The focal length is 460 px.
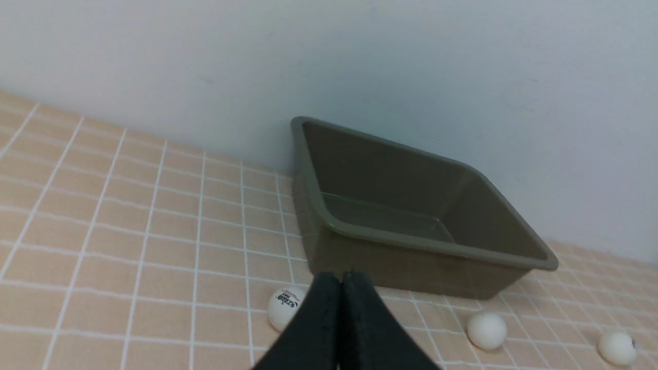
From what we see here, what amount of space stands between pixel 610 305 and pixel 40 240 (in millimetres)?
731

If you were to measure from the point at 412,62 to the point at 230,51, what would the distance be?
22.4 centimetres

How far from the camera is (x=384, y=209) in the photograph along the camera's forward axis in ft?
2.18

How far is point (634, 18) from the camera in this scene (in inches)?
23.28

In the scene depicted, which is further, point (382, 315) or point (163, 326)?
point (163, 326)

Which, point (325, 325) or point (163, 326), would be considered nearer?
point (325, 325)

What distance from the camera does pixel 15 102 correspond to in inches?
20.63

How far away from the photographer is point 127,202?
1.534 feet

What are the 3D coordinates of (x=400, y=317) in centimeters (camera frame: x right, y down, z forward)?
(7.3, 13.3, 48.6)

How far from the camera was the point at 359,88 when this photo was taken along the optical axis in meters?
0.59

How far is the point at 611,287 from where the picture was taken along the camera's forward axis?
742mm

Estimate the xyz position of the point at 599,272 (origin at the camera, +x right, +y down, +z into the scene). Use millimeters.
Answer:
(446, 135, 775)

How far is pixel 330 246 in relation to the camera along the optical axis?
17.69 inches

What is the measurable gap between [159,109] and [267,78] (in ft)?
0.45

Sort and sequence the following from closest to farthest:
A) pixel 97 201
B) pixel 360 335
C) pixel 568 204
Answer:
pixel 360 335 < pixel 97 201 < pixel 568 204

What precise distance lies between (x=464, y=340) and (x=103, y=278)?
35.8cm

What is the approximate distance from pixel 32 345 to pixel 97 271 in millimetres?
80

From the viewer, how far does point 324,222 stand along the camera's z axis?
1.361 feet

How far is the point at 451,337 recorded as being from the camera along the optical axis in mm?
491

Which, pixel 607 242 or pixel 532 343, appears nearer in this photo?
pixel 532 343

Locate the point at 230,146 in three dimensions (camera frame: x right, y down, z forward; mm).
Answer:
(-134, -59, 616)

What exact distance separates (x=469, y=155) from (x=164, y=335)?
0.49 metres

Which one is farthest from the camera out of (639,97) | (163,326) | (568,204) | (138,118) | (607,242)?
(607,242)
